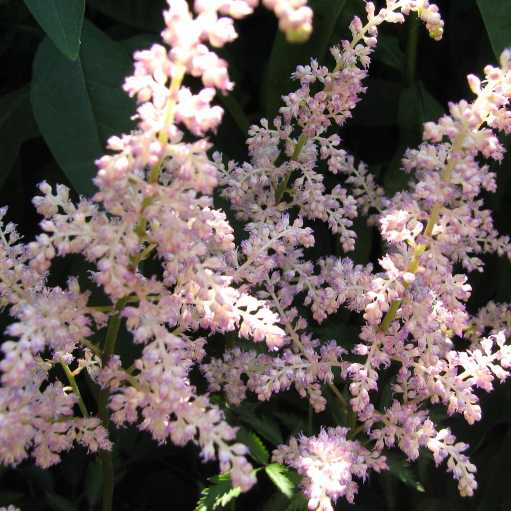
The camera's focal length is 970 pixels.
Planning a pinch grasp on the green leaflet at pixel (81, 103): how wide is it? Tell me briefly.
Something like 1.9 inches.
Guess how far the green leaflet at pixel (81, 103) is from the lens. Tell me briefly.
About 18.1 inches.
